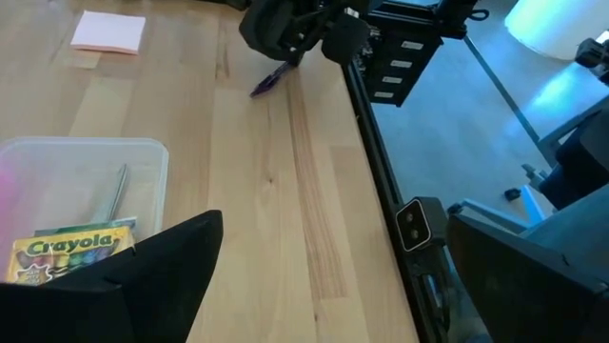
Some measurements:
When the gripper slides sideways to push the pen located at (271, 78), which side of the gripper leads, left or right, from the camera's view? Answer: Left
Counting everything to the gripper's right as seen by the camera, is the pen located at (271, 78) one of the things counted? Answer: No
